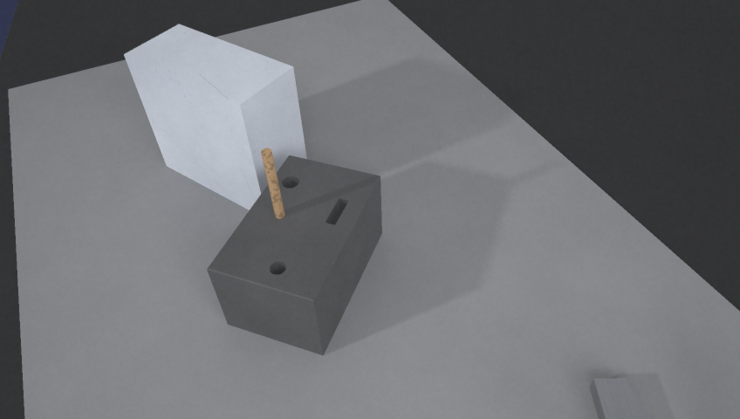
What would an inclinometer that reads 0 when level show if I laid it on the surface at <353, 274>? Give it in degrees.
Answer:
90
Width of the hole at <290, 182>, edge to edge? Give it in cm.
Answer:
1
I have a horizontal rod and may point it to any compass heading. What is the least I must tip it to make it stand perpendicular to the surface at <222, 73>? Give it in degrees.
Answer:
90
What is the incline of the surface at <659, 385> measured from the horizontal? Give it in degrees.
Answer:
0
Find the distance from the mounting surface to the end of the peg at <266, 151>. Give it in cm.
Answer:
4
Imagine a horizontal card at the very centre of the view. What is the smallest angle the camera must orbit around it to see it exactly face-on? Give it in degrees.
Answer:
44
